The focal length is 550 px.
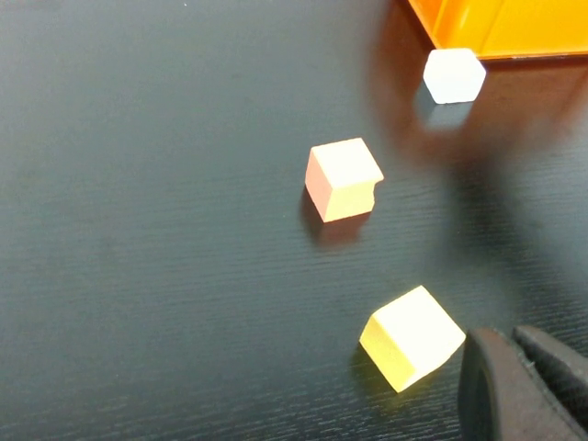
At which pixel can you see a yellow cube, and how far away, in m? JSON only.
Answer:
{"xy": [412, 337], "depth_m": 0.293}

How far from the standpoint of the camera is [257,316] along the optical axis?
1.091 feet

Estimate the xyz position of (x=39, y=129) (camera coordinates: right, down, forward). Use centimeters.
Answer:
(-18.3, -7.2, 40.8)

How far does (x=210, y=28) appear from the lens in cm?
50.1

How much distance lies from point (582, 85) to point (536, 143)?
0.10m

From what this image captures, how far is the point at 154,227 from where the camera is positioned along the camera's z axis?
365 millimetres

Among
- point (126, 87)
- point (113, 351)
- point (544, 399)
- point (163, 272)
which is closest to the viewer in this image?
point (544, 399)

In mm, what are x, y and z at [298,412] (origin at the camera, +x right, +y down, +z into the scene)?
(4, 100, 301)

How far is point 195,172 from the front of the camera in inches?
15.63

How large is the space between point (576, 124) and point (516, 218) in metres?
0.13

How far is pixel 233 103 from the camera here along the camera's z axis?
1.458ft

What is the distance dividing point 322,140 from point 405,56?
13.9cm

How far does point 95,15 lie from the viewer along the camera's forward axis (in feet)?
1.63

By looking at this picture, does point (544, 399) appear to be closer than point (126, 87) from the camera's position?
Yes

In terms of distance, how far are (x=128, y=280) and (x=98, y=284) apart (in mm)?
17

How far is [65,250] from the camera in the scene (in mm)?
349

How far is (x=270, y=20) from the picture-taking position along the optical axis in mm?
517

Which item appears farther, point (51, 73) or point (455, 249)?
point (51, 73)
